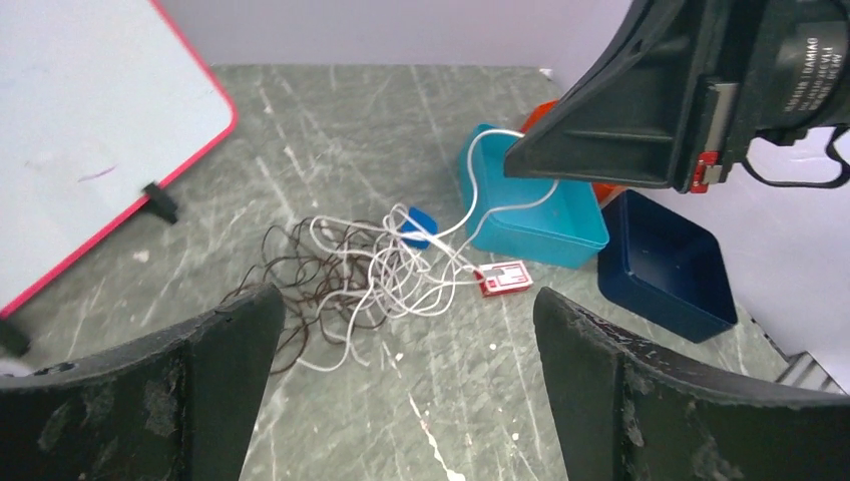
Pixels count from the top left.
With the gripper as reference, the teal bin at pixel (553, 234) sits to the right.
The sideways correction needed to align the end effector with the small blue block at pixel (423, 219) is 0.3 cm right.
The remaining forward travel before the fingers are even with the teal bin at pixel (553, 234) is 26.9 cm.
